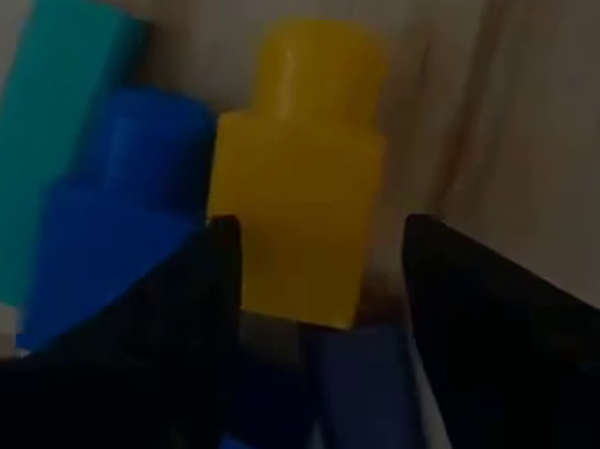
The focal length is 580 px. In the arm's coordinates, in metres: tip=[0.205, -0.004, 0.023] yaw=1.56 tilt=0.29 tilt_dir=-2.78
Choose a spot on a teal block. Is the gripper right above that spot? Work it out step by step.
Teal block: at (43, 142)
Spot straight below the gripper: (331, 246)
Error right in the picture ≈ -0.066 m
Error up in the picture ≈ 0.018 m
Picture right, in the arm's axes = (cos(yaw), sin(yaw)) = (cos(1.56), sin(1.56)) = (0.011, 1.000)
Picture up, in the arm's axes = (-sin(yaw), cos(yaw)) = (-1.000, 0.011)
Move = error right × picture right + error up × picture up = -0.066 × (0.011, 1.000) + 0.018 × (-1.000, 0.011) = (-0.019, -0.066) m
Goal = tip + move = (0.205, -0.004) + (-0.019, -0.066) = (0.186, -0.070) m
Length of the move = √((-0.019)² + (-0.066)²) = 0.069 m
Lined up (within 0.02 m)? 0.069 ≥ 0.02, so no
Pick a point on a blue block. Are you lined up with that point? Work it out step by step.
Blue block: at (117, 222)
Spot straight below the gripper: (331, 246)
Error right in the picture ≈ -0.043 m
Error up in the picture ≈ 0.004 m
Picture right, in the arm's axes = (cos(yaw), sin(yaw)) = (cos(1.56), sin(1.56)) = (0.011, 1.000)
Picture up, in the arm's axes = (-sin(yaw), cos(yaw)) = (-1.000, 0.011)
Move = error right × picture right + error up × picture up = -0.043 × (0.011, 1.000) + 0.004 × (-1.000, 0.011) = (-0.004, -0.043) m
Goal = tip + move = (0.205, -0.004) + (-0.004, -0.043) = (0.201, -0.047) m
Length of the move = √((-0.004)² + (-0.043)²) = 0.043 m
Lined up (within 0.02 m)? 0.043 ≥ 0.02, so no
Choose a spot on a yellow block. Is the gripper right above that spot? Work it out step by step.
Yellow block: at (301, 179)
Spot straight below the gripper: (331, 246)
Error right in the picture ≈ -0.006 m
Error up in the picture ≈ 0.013 m
Picture right, in the arm's axes = (cos(yaw), sin(yaw)) = (cos(1.56), sin(1.56)) = (0.011, 1.000)
Picture up, in the arm's axes = (-sin(yaw), cos(yaw)) = (-1.000, 0.011)
Move = error right × picture right + error up × picture up = -0.006 × (0.011, 1.000) + 0.013 × (-1.000, 0.011) = (-0.013, -0.006) m
Goal = tip + move = (0.205, -0.004) + (-0.013, -0.006) = (0.192, -0.010) m
Length of the move = √((-0.013)² + (-0.006)²) = 0.014 m
Lined up (within 0.02 m)? 0.014 < 0.02, so yes
